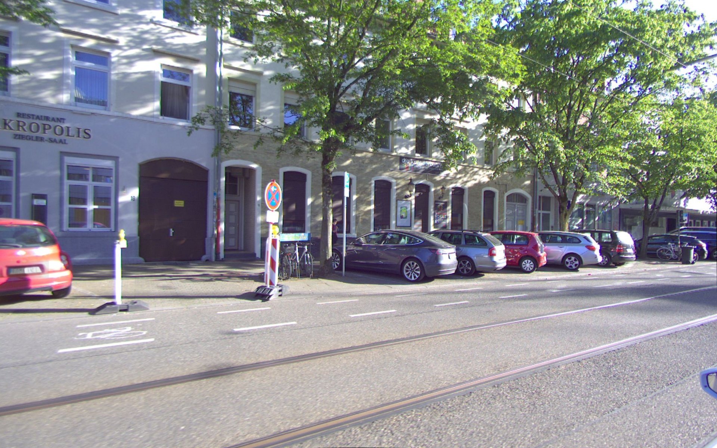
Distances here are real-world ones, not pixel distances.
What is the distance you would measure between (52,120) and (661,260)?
85.6 feet

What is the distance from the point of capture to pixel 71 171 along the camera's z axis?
11811 mm

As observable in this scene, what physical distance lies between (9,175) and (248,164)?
7222 millimetres

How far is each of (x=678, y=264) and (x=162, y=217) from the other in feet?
71.4

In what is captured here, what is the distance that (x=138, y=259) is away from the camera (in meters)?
11.7

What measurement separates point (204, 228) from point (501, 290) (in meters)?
10.4

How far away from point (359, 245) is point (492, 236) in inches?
176

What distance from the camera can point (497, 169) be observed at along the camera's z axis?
1805 centimetres

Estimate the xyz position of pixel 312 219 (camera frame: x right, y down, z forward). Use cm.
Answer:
(-206, -29, 1563)

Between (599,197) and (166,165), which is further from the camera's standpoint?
(599,197)

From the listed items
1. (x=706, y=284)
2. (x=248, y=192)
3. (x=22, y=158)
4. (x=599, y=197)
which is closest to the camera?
(x=706, y=284)

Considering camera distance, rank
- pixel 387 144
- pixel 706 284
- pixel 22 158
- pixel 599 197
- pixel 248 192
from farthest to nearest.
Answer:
pixel 599 197 > pixel 387 144 > pixel 248 192 > pixel 22 158 > pixel 706 284

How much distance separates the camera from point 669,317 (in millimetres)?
6169

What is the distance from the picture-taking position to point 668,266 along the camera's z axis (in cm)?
1571

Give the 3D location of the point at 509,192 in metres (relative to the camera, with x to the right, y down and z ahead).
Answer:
(9.16, -2.03, 22.62)

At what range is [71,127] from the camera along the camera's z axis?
37.3ft

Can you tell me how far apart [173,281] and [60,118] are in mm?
7150

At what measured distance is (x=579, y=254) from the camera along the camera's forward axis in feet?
49.0

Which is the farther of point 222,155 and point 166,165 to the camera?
point 222,155

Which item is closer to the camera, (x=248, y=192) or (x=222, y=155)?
(x=222, y=155)

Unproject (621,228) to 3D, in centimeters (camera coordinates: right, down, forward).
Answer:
(2190, 13, 3094)

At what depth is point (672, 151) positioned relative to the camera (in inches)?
800

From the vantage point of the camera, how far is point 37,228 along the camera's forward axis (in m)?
7.41
